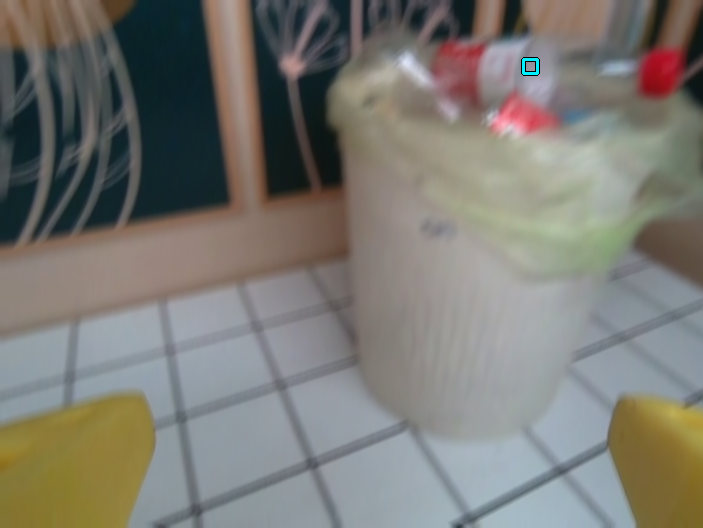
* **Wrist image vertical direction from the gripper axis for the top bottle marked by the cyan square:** up
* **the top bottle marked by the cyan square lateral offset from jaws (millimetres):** 119 right
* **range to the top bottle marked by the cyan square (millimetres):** 364
